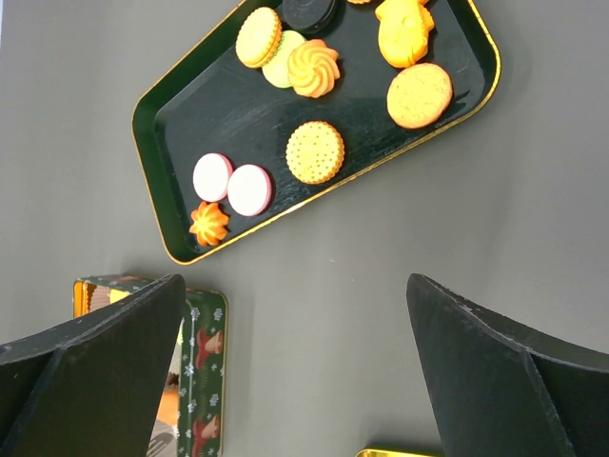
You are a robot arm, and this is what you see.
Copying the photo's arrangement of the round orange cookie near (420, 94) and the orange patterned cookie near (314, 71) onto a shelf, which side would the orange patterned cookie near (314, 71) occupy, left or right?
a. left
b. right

a

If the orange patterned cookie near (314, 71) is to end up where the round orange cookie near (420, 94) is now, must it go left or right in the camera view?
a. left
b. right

b

